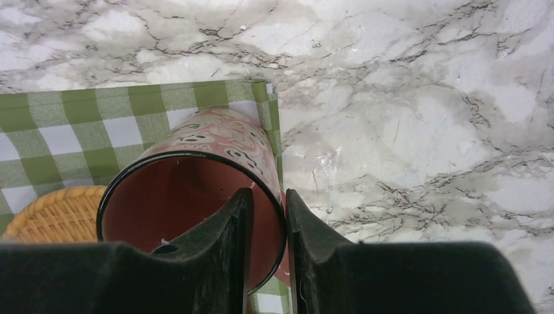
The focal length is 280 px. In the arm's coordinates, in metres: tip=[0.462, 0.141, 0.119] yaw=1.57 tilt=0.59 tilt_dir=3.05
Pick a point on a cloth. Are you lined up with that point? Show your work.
Cloth: at (76, 133)
Where the gripper would land: (268, 194)
Offset right in the image ≈ -0.152 m
Offset up in the image ≈ 0.017 m
Image right, in the arm's axes = (cos(yaw), sin(yaw)) = (cos(1.57), sin(1.57)) = (0.001, 1.000)
Image up, in the arm's axes = (-sin(yaw), cos(yaw)) = (-1.000, 0.001)
Move = offset right * image right + offset up * image up = -0.152 * (0.001, 1.000) + 0.017 * (-1.000, 0.001) = (-0.017, -0.152) m
Goal = tip + move = (0.462, 0.141) + (-0.017, -0.152) = (0.445, -0.011) m
Distance to move = sqrt((-0.017)^2 + (-0.152)^2) = 0.153 m
Lined up (within 0.02 m)? 0.153 >= 0.02, so no
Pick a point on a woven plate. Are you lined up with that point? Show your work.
Woven plate: at (56, 219)
Where the gripper would land: (268, 194)
Offset right in the image ≈ -0.176 m
Offset up in the image ≈ -0.053 m
Image right, in the arm's axes = (cos(yaw), sin(yaw)) = (cos(1.57), sin(1.57)) = (0.001, 1.000)
Image up, in the arm's axes = (-sin(yaw), cos(yaw)) = (-1.000, 0.001)
Move = offset right * image right + offset up * image up = -0.176 * (0.001, 1.000) + (-0.053) * (-1.000, 0.001) = (0.053, -0.176) m
Goal = tip + move = (0.462, 0.141) + (0.053, -0.176) = (0.515, -0.035) m
Distance to move = sqrt(0.053^2 + (-0.176)^2) = 0.184 m
Lined up (within 0.02 m)? 0.184 >= 0.02, so no
